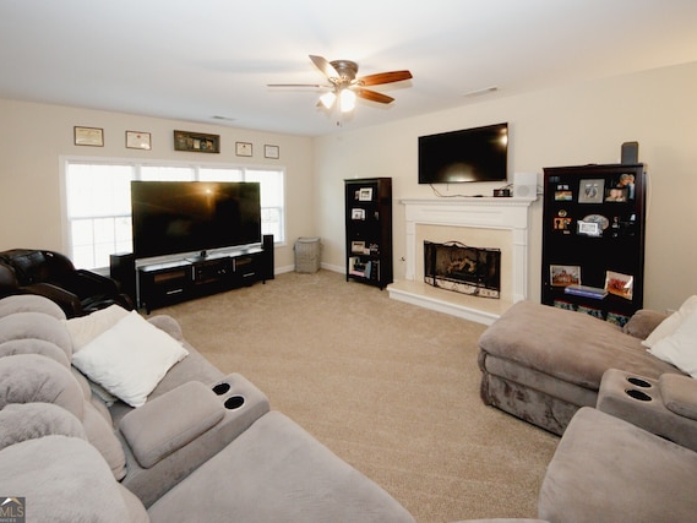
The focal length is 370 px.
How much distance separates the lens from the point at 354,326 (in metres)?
4.21

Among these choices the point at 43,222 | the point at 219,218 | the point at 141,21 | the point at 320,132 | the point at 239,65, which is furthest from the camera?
the point at 320,132

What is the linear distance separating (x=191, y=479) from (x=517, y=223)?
13.7 feet

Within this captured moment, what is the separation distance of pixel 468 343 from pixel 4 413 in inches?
138

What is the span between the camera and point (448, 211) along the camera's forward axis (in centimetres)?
502

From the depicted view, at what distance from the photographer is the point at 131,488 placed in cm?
130

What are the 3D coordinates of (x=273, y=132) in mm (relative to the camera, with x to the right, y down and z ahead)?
(-1305, -2239, 6371)

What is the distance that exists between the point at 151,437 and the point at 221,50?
264 centimetres

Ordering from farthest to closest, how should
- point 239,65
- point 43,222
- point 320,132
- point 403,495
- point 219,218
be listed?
1. point 320,132
2. point 219,218
3. point 43,222
4. point 239,65
5. point 403,495

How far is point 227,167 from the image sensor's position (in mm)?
5855

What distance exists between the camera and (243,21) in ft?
7.52

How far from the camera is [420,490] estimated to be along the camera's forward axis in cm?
191

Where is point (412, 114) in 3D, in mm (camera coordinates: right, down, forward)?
(887, -2055, 5166)

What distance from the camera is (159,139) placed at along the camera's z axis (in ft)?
16.7

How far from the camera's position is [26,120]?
4003 millimetres

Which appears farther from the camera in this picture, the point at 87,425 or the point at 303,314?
the point at 303,314

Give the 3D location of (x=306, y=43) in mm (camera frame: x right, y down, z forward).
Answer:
(-302, -1571, 2642)

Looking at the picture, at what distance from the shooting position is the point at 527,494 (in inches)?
74.1

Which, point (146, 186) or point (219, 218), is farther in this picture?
point (219, 218)

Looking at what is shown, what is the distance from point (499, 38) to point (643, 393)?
240 centimetres

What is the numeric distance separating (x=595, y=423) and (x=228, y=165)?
18.5ft

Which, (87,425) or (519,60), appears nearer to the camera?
(87,425)

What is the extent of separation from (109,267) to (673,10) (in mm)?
5912
